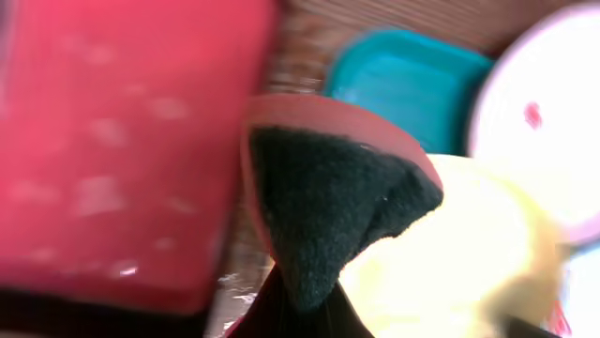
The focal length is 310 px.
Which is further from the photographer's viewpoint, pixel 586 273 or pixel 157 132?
pixel 586 273

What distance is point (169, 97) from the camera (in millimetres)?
216

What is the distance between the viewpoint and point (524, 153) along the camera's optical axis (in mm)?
251

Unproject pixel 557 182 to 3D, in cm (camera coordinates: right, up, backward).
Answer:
(22.4, -1.1, -26.4)

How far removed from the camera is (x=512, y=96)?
232mm

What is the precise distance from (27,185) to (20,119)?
0.148 ft

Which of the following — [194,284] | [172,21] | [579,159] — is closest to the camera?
[172,21]

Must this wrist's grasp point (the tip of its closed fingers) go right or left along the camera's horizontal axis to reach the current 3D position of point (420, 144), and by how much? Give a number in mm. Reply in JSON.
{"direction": "right", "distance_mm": 97}

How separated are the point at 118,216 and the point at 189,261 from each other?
0.062 metres

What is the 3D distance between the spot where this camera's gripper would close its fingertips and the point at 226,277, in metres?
0.168

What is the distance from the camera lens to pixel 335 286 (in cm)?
7.5

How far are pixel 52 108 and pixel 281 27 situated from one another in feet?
0.550

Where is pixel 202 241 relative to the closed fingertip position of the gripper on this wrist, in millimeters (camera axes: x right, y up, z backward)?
(-75, -21, -138)

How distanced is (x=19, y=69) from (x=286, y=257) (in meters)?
0.238

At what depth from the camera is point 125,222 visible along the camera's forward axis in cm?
22.3

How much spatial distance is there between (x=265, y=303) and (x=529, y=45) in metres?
0.259

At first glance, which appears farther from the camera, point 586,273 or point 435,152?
point 586,273

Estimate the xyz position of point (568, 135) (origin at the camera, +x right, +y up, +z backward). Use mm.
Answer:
(227, 29, -256)

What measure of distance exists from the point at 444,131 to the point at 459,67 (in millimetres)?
51

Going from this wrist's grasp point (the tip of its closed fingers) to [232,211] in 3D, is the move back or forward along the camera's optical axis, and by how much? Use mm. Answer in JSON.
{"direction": "forward", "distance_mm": 140}

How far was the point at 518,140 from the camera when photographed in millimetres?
247

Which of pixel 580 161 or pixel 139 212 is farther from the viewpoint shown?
pixel 580 161

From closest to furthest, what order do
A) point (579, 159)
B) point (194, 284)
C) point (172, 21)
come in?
1. point (172, 21)
2. point (194, 284)
3. point (579, 159)

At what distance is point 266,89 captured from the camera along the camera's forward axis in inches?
8.89

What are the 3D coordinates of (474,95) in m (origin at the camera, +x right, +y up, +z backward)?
(0.143, 0.062, -0.250)

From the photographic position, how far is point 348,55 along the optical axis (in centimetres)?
22.3

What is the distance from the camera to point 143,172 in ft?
0.724
